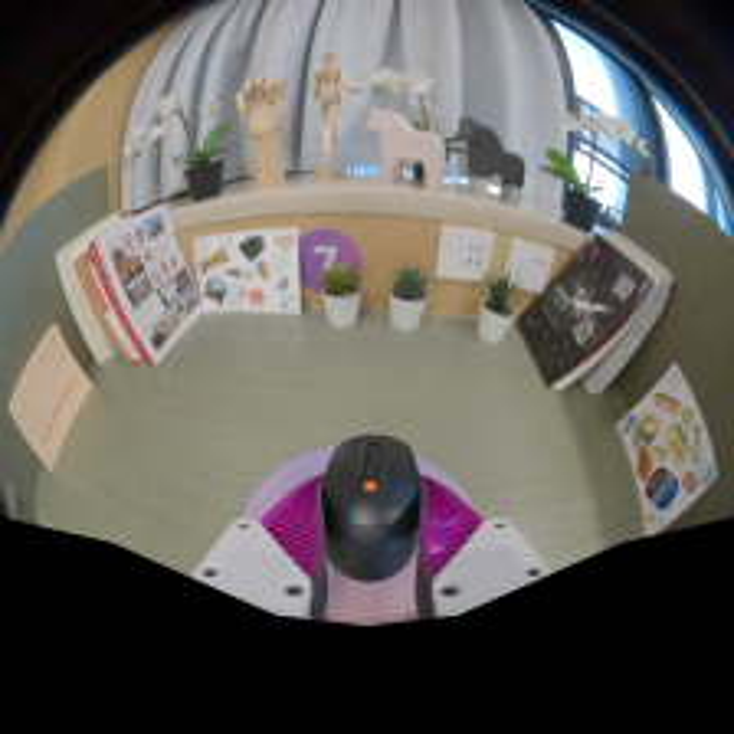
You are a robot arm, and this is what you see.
Prompt: Estimate, in the real 3D scene, the distance from pixel [221, 342] to pixel [345, 555]. In centimetres, please.
Response: ~41.4 cm

Prompt: Please tell me the depth of pixel [535, 365] as seen from the camera. In centimetres, please.
Response: ~41.3 cm

Prompt: Pixel [345, 555] or pixel [172, 388], which one's closer?
Response: Pixel [345, 555]

Prompt: How far does the camera sit from pixel [309, 424]? In centimetres, please.
Response: ~32.6 cm

Prompt: Estimate the camera's range to pixel [221, 342]. In centimetres, please.
Response: ~43.2 cm

Prompt: Of pixel [181, 198] and pixel [545, 430], is the latter farther from the camera?
Response: No

